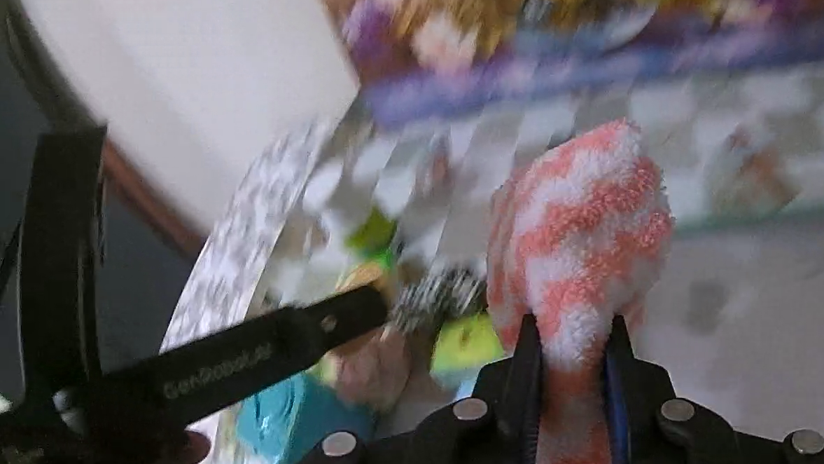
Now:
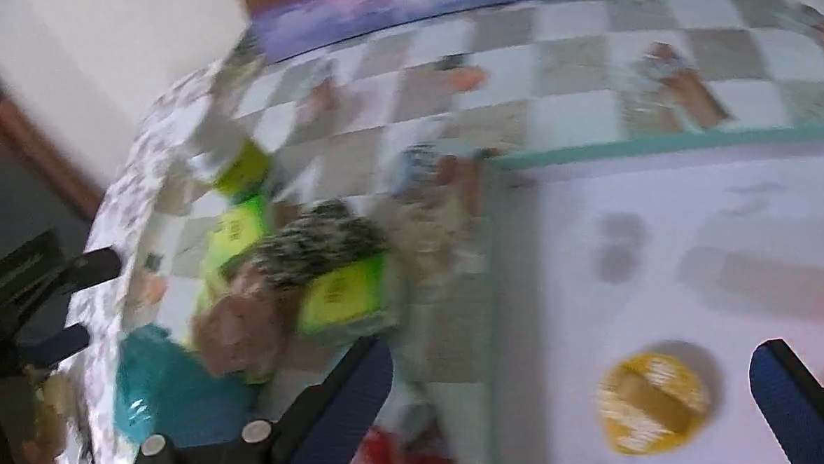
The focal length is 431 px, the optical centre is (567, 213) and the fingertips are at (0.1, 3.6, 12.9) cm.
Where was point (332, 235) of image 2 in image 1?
[460, 291]
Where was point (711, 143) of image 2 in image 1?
[784, 216]
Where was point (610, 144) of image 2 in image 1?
[698, 218]
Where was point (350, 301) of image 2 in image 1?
[475, 349]
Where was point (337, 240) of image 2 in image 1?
[464, 295]
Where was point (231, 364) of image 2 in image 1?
[362, 396]
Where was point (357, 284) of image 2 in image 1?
[482, 334]
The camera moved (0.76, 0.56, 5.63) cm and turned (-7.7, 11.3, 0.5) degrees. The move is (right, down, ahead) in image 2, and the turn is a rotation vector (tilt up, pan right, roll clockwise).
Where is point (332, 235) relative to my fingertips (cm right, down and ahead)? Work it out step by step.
Same point in image 1: (460, 291)
Lens distortion: too large to triangulate
Estimated depth: about 22.9 cm
Right of the camera: about -14.0 cm
Down from the camera: about 1.3 cm
Offset = (right, down, depth) - fingertips = (-14.0, 1.3, 22.9) - (0.1, 3.6, 12.9) = (-14.1, -2.3, 10.0) cm
Is that point where the fingertips would close? no
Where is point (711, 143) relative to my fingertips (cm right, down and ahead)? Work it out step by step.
Same point in image 1: (784, 216)
Lens distortion: too large to triangulate
Estimated depth: about 24.8 cm
Right of the camera: about 8.7 cm
Down from the camera: about -4.3 cm
Offset = (right, down, depth) - fingertips = (8.7, -4.3, 24.8) - (0.1, 3.6, 12.9) = (8.6, -7.9, 11.9) cm
Is that point where the fingertips would close? no
